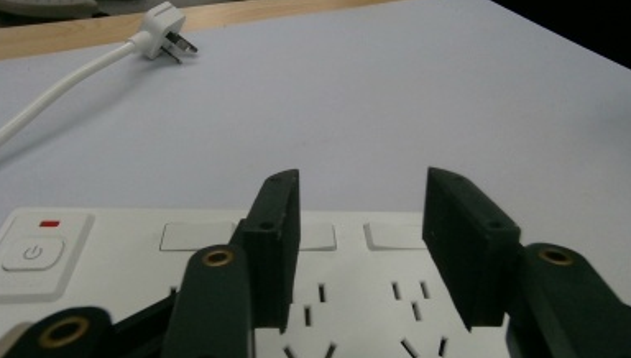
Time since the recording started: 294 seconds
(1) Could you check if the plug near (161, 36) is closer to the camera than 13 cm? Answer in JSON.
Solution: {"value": false}
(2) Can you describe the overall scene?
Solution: A white power strip with sockets, rocker switches and a power button lies on a pale surface, with the two dark jaws of a gripper above it. Behind it, a white cable ending in a plug rests near a wooden edge.
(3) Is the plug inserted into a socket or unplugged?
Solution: Unplugged
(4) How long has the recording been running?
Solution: The recording has been running for 294 seconds.
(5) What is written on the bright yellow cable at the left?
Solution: The cable is white, with no visible writing.
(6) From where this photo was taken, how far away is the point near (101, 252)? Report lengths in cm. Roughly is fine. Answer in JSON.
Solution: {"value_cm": 14}
